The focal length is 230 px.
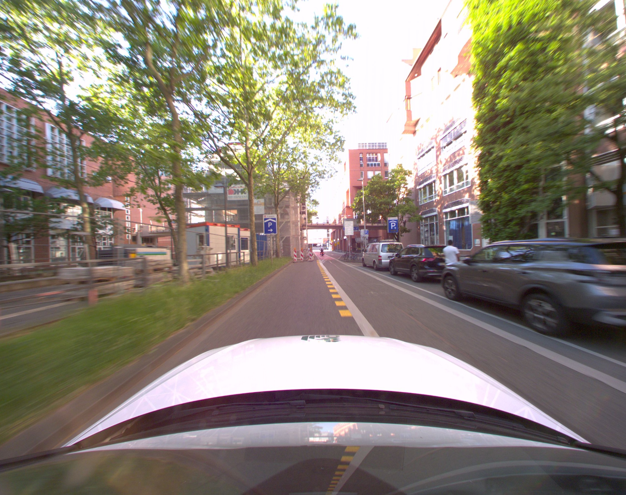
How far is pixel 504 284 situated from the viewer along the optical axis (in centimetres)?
483

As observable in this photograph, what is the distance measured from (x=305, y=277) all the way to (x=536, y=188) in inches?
488

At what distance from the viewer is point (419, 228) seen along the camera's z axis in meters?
28.2

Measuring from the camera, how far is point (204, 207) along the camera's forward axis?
31.0 meters

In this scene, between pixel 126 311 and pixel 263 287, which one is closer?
pixel 126 311

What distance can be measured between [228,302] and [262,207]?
26.5m

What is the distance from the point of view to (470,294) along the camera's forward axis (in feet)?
19.7

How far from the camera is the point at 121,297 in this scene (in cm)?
515

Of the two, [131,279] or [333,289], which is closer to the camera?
[131,279]

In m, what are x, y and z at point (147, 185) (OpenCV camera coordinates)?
(-4.80, -1.69, 6.62)

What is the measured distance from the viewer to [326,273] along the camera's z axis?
45.5ft

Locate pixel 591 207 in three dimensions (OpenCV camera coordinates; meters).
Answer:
(11.80, -1.66, 10.10)

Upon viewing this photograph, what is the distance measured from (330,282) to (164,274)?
623 cm

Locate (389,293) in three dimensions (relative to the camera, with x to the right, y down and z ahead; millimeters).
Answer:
(2388, 1553, 7780)

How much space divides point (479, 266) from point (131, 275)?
9.22 meters

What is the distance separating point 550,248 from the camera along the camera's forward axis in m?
4.07

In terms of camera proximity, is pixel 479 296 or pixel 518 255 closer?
pixel 518 255

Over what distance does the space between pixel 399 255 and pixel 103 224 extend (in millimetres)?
40764

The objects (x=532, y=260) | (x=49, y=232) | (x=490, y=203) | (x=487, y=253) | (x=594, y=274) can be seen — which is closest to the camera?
(x=594, y=274)

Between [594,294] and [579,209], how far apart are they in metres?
11.2

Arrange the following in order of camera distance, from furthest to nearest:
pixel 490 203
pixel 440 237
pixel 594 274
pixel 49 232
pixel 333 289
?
pixel 49 232, pixel 440 237, pixel 490 203, pixel 333 289, pixel 594 274

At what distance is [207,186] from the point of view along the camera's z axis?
7648 millimetres

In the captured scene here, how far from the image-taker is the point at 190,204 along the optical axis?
31.2 meters
